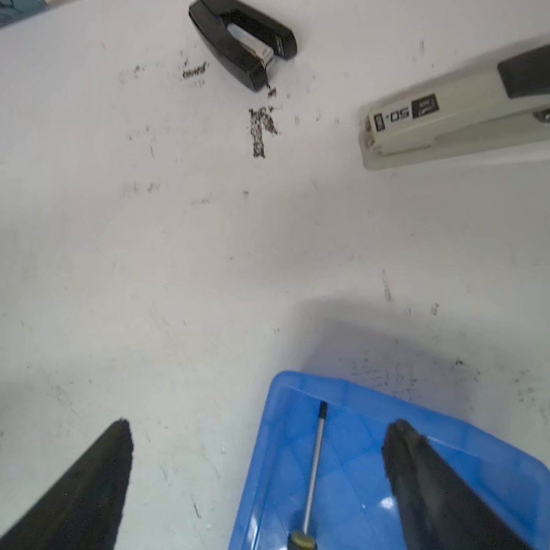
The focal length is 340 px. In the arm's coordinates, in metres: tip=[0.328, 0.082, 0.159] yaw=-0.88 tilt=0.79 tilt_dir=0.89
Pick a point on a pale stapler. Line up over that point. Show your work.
Pale stapler: at (504, 103)
Going straight down, the gripper lands at: (290, 398)
Gap right in the picture: about 0.138 m
Gap up in the picture: about 0.161 m
Picture right, in the arm's axes = (cos(yaw), sin(yaw)) = (cos(-0.88), sin(-0.88)) = (0.637, -0.771)
Picture up, in the arm's axes = (-sin(yaw), cos(yaw)) = (0.771, 0.637)
Move = gap right * picture right + gap up * picture up = 0.138 * (0.637, -0.771) + 0.161 * (0.771, 0.637) = (0.212, -0.004) m
Goal = tip + move = (0.328, 0.082) + (0.212, -0.004) = (0.540, 0.078) m
Distance to move = sqrt(0.212^2 + (-0.004)^2) = 0.212 m
Already lined up (within 0.02 m)? 0.212 >= 0.02, so no
